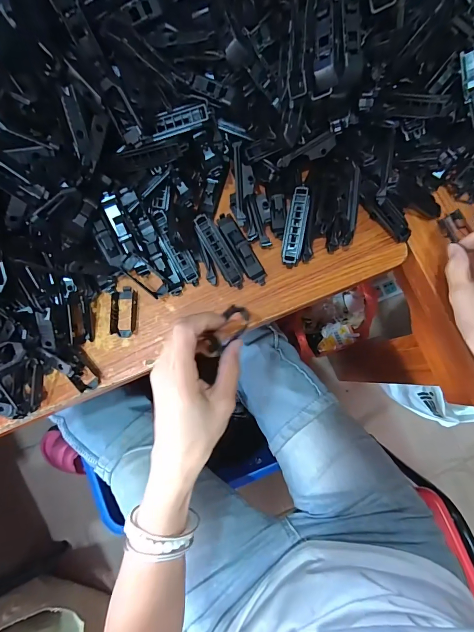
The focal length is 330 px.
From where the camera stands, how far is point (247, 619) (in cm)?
33.1

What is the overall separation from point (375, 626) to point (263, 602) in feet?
0.426

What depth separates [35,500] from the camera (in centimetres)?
83.8

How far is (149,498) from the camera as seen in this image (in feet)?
0.885

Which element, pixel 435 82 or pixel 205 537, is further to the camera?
pixel 205 537

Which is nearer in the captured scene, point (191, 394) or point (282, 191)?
point (191, 394)

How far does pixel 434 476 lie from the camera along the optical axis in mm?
821

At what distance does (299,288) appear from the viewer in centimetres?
34.0

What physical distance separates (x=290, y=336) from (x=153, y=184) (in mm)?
454

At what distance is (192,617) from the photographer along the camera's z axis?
382 mm

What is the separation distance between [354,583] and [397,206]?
0.367m

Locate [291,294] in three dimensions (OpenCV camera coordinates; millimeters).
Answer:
(57, -22, 339)

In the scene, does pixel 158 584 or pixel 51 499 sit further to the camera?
pixel 51 499

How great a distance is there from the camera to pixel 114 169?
317 millimetres

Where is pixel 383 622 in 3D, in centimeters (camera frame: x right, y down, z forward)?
(11.6, 24.5, 25.4)

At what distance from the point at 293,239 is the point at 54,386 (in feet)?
0.920

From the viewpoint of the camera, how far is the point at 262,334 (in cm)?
52.9

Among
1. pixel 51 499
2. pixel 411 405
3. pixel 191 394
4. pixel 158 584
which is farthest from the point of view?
pixel 51 499

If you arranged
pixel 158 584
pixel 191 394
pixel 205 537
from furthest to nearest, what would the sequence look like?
1. pixel 205 537
2. pixel 158 584
3. pixel 191 394

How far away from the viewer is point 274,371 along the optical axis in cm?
49.0

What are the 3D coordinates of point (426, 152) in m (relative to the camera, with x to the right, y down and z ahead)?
(0.184, -0.159, 0.322)

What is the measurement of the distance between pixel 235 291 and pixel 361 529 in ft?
1.038

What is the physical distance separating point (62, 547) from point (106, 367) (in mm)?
794
